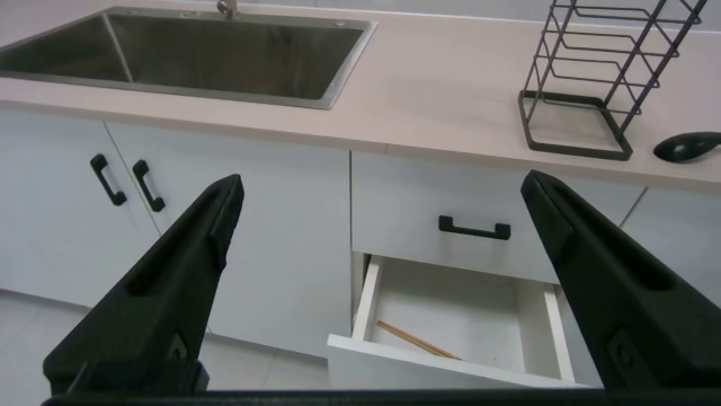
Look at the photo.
(1) Okay, the point at [462, 345] versus the point at [575, 292]: which one's closer to the camera?
Solution: The point at [575, 292]
(2) How far away from the viewer does the point at [362, 34] sit? Use centimetres.
Solution: Approximately 77.9 cm
(3) Which is more close to camera, the point at [437, 244] or the point at [603, 55]?
Solution: The point at [437, 244]
(4) So is the point at [441, 252] further from the camera than 100 cm, would you say? Return a boolean.
Solution: False
(5) Depth estimate for the point at [521, 265], please. Use centimetres.
Solution: Approximately 58.4 cm
(6) distance from the point at [462, 345] to the point at [441, 252]? Use centimetres.
Solution: Approximately 22.5 cm
